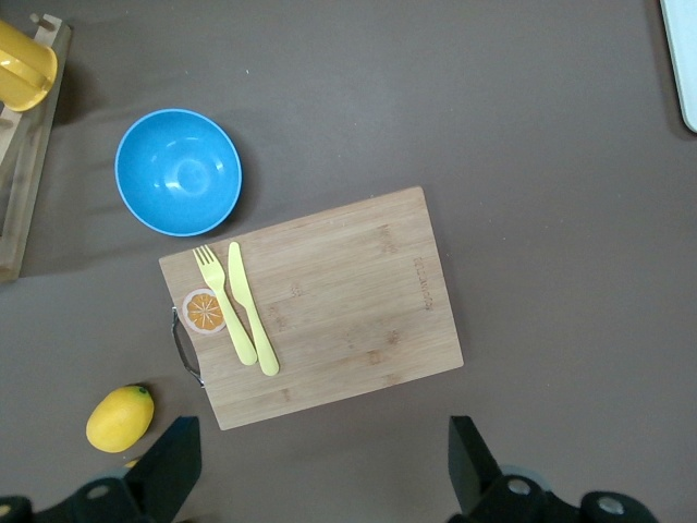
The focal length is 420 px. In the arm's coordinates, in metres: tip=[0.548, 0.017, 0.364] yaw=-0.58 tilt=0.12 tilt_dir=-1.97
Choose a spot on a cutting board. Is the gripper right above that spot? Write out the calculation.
Cutting board: at (346, 282)
Where the gripper would land: (337, 258)
Offset right in the picture ~ 0.011 m
Offset up in the picture ~ -0.031 m
Picture right, in the arm's axes = (cos(yaw), sin(yaw)) = (cos(-0.58), sin(-0.58)) = (0.836, -0.548)
Picture up, in the arm's axes = (-sin(yaw), cos(yaw)) = (0.548, 0.836)
Move = offset right * picture right + offset up * picture up = 0.011 * (0.836, -0.548) + (-0.031) * (0.548, 0.836) = (-0.008, -0.032) m
New position = tip + move = (0.548, 0.017) + (-0.008, -0.032) = (0.540, -0.015) m
Length of the move = sqrt((-0.008)**2 + (-0.032)**2) = 0.033 m
Lined up (within 0.02 m)? 0.033 >= 0.02, so no
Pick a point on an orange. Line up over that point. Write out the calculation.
Orange: at (202, 309)
Where the gripper would land: (337, 258)
Offset right in the picture ~ -0.166 m
Offset up in the picture ~ -0.060 m
Picture right, in the arm's axes = (cos(yaw), sin(yaw)) = (cos(-0.58), sin(-0.58)) = (0.836, -0.548)
Picture up, in the arm's axes = (-sin(yaw), cos(yaw)) = (0.548, 0.836)
Move = offset right * picture right + offset up * picture up = -0.166 * (0.836, -0.548) + (-0.060) * (0.548, 0.836) = (-0.172, 0.041) m
New position = tip + move = (0.548, 0.017) + (-0.172, 0.041) = (0.376, 0.058) m
Length of the move = sqrt((-0.172)**2 + 0.041**2) = 0.177 m
Lined up before the move (within 0.02 m)? 0.177 >= 0.02, so no
